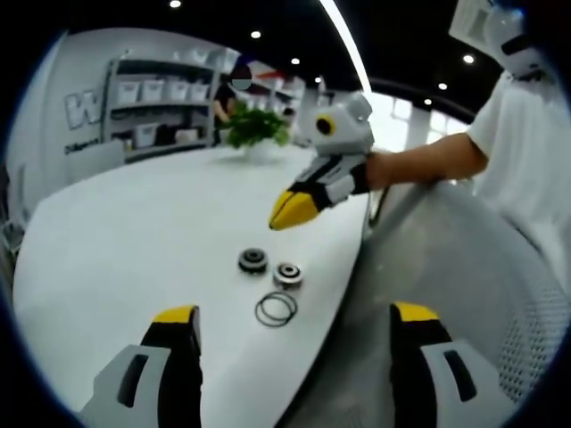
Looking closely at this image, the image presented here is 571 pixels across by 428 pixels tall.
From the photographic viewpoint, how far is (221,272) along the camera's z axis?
9.86 inches

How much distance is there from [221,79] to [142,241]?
2.87 meters

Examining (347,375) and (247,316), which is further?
(247,316)

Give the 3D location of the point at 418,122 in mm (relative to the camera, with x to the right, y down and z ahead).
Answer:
(3353, -2545, 3670)

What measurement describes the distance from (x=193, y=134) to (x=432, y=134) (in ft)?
17.55

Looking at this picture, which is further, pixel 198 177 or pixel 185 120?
pixel 185 120

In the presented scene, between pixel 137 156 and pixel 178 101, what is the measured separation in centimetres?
87.1

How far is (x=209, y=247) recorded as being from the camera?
0.30 metres

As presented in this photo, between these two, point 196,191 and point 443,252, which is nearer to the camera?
point 443,252

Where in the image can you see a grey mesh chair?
[464, 268]

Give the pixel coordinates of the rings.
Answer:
(275, 308)

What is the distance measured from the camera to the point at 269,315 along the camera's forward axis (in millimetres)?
201

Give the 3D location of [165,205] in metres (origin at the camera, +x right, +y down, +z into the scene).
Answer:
(-0.315, -0.035, 0.403)

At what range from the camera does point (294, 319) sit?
0.657 feet

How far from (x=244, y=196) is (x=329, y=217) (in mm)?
233

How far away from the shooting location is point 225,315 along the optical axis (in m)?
0.19

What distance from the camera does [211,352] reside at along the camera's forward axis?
0.473 feet

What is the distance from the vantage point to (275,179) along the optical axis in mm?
685

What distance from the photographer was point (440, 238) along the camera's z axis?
0.20 meters
